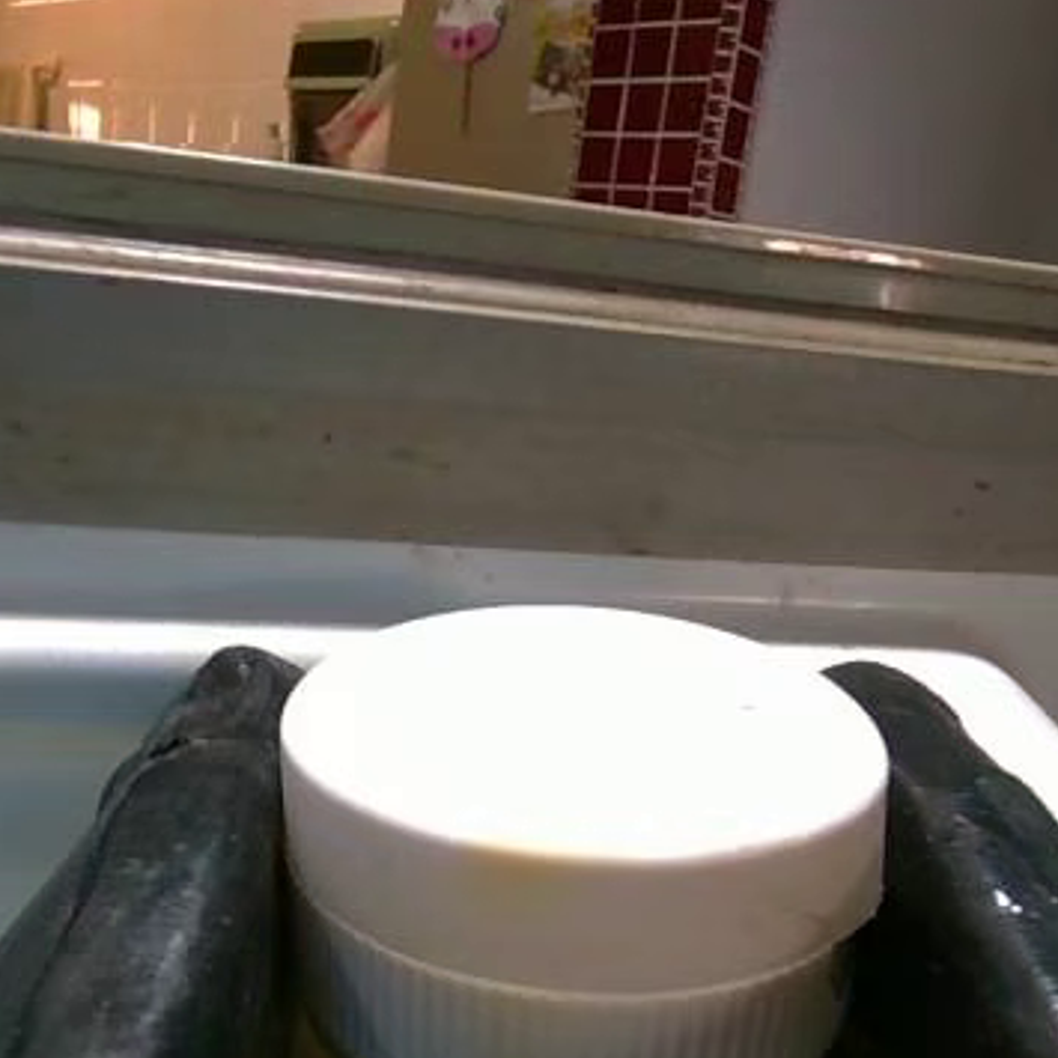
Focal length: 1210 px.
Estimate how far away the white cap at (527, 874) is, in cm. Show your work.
True span: about 3.3 cm
Edges: (293, 874), (880, 874)
Apparent span = 880 - 293 = 587 px
Distance from the camera = focal length * true span / apparent span = 1210 * 3.3 / 587 = 6.8 cm
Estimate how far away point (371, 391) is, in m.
0.134
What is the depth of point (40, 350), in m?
0.123
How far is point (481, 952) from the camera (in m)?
0.063
